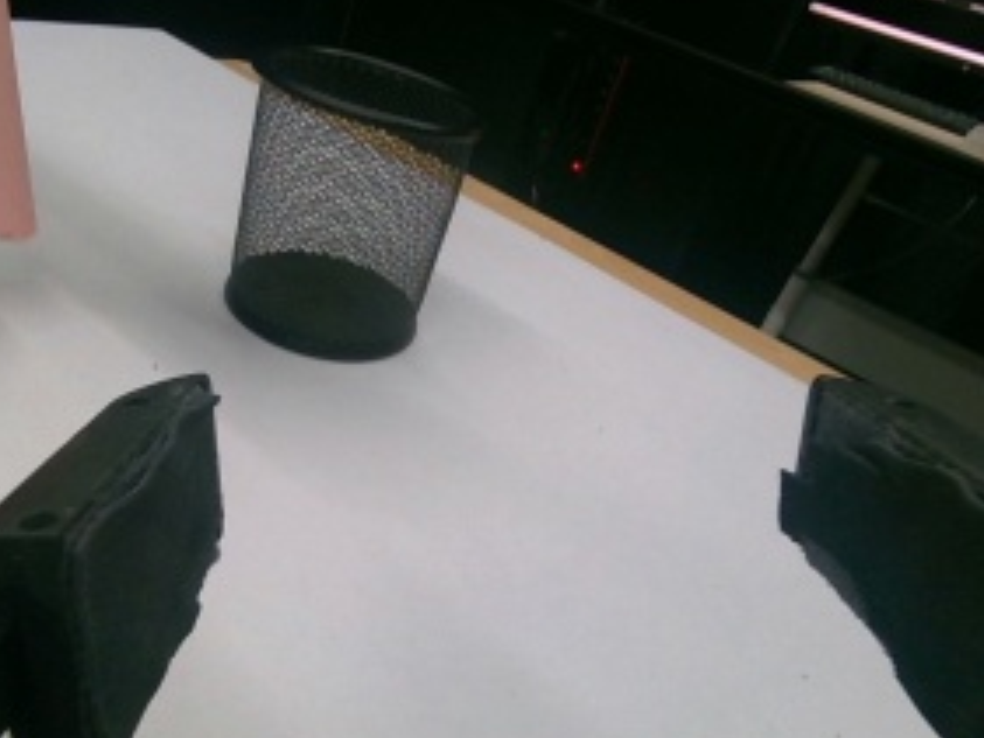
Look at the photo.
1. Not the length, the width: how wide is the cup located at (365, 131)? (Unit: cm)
8 centimeters
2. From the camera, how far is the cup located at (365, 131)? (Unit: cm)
26 centimeters
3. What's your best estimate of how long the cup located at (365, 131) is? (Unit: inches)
5 inches
